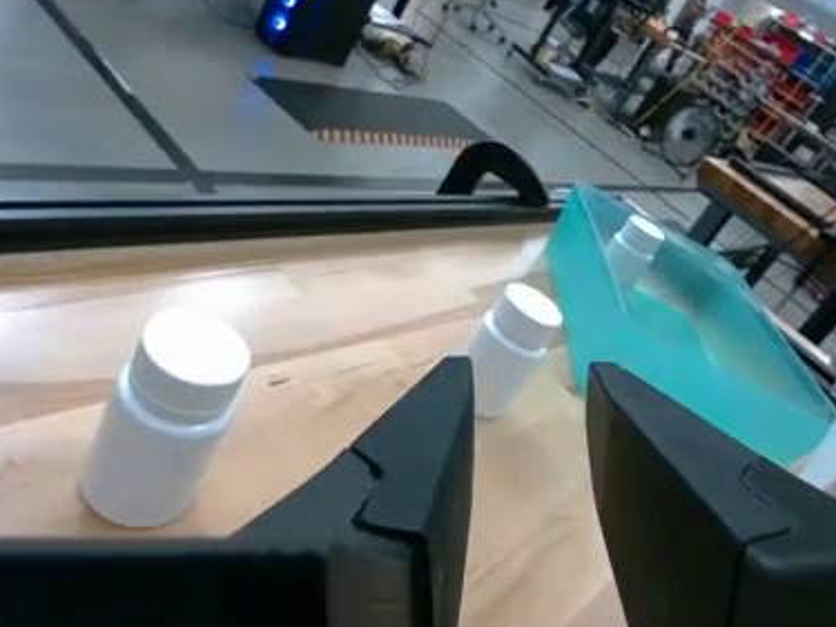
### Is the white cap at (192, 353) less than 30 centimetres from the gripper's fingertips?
Yes

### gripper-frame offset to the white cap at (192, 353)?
10.2 centimetres to the left; 4.9 centimetres down; 11.5 centimetres forward

